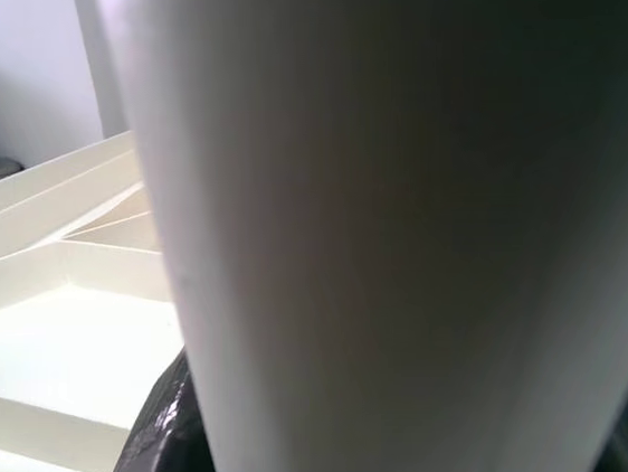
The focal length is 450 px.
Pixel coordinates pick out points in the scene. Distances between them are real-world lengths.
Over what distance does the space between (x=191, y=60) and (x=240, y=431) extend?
0.047m

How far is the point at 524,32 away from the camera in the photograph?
4.1 centimetres

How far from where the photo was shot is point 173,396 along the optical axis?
6.3 cm

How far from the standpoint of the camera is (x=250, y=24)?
0.043 metres

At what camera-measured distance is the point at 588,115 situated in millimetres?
44

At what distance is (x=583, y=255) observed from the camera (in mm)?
50

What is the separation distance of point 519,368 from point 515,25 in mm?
38

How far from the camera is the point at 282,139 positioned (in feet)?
0.153

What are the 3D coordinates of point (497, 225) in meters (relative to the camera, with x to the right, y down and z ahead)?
(0.019, -0.001, 0.047)

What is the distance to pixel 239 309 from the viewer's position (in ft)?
0.181

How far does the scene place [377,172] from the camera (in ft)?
0.149

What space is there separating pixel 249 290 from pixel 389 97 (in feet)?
0.088

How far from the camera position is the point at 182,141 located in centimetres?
4.8

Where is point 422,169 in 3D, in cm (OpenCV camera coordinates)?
(1.1, -0.7, 4.5)

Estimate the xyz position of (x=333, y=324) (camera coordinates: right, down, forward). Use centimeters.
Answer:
(0.2, 1.0, 5.2)

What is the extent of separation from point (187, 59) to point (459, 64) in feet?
0.084

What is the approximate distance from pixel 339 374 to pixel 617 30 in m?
0.045

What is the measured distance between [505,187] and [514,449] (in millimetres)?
37
